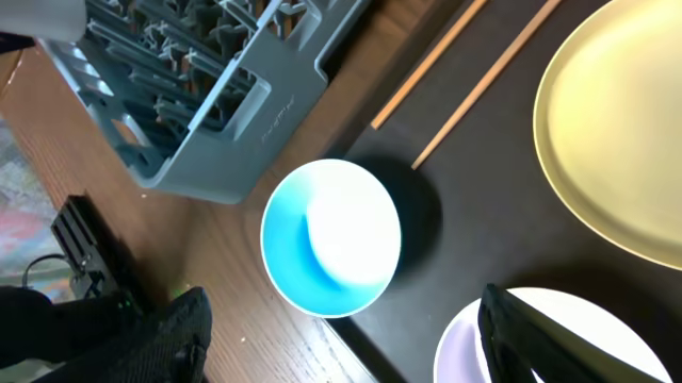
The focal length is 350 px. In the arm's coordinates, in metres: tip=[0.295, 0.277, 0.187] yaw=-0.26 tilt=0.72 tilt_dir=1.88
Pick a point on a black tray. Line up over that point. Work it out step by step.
Black tray: pixel (493, 232)
Where the gripper would land: (445, 271)
Error right in the picture ≈ 0.037 m
Error up in the picture ≈ 0.029 m
Picture right, in the arm's axes = (cos(yaw), sin(yaw)) = (cos(-0.26), sin(-0.26)) = (0.966, -0.257)
Picture up, in the arm's axes = (-sin(yaw), cos(yaw)) = (0.257, 0.966)
Move = error right × picture right + error up × picture up = 0.037 × (0.966, -0.257) + 0.029 × (0.257, 0.966) = (0.043, 0.019) m
Goal = tip + move = (0.295, 0.277) + (0.043, 0.019) = (0.338, 0.296) m
Distance to move = √(0.043² + 0.019²) = 0.047 m
Lined up already (within 0.02 m)? 0.047 ≥ 0.02, so no
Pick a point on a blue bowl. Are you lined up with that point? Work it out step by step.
Blue bowl: pixel (330, 228)
Where the gripper would land: (445, 271)
Error right in the picture ≈ -0.096 m
Error up in the picture ≈ 0.034 m
Picture right, in the arm's axes = (cos(yaw), sin(yaw)) = (cos(-0.26), sin(-0.26)) = (0.966, -0.257)
Picture up, in the arm's axes = (-sin(yaw), cos(yaw)) = (0.257, 0.966)
Move = error right × picture right + error up × picture up = -0.096 × (0.966, -0.257) + 0.034 × (0.257, 0.966) = (-0.084, 0.058) m
Goal = tip + move = (0.295, 0.277) + (-0.084, 0.058) = (0.211, 0.335) m
Distance to move = √((-0.084)² + 0.058²) = 0.102 m
Lined up (within 0.02 m)? 0.102 ≥ 0.02, so no
